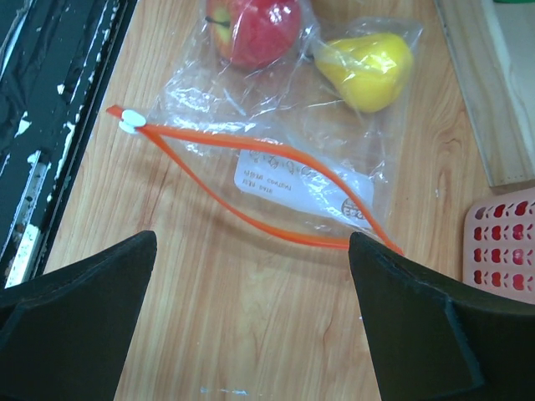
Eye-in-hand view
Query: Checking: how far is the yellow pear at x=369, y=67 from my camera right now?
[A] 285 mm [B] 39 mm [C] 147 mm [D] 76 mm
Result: [A]
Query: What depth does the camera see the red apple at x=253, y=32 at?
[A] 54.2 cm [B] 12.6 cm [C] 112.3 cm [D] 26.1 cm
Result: [D]
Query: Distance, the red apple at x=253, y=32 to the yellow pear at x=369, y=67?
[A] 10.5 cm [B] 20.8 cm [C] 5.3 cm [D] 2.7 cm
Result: [A]
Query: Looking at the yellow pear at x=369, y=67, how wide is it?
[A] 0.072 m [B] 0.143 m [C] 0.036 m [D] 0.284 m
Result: [A]
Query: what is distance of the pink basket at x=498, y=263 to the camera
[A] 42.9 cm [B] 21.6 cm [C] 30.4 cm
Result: [C]
